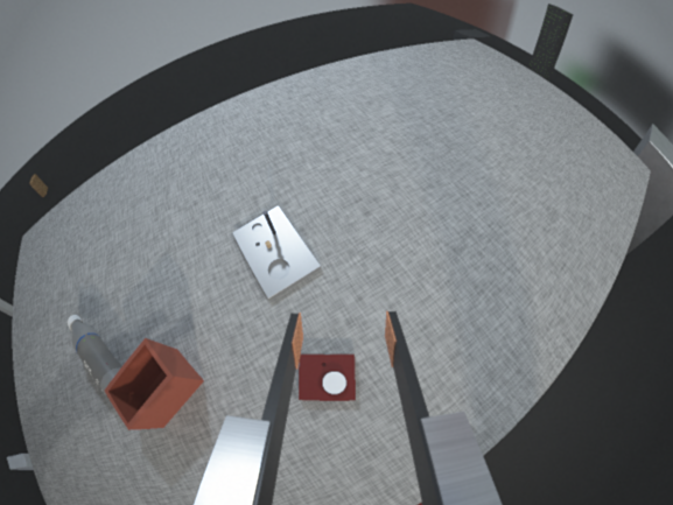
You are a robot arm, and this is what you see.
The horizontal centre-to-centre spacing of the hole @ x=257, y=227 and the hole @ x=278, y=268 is 81 mm.
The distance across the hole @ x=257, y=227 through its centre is 17 mm.
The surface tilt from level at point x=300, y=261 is 0 degrees.
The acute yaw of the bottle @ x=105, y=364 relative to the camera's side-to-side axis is 27 degrees.
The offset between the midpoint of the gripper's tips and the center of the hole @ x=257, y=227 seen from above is 236 mm.
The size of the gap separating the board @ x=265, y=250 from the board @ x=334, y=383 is 85 mm.
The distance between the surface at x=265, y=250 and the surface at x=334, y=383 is 208 mm.
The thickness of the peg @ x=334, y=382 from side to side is 27 mm.
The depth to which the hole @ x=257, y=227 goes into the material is 4 mm.
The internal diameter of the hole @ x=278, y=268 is 32 mm.
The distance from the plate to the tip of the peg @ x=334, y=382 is 7 mm.
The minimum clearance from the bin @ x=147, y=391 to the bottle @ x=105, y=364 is 18 mm.
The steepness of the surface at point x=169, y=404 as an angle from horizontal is 90 degrees.
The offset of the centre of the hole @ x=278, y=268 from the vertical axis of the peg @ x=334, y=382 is 170 mm.
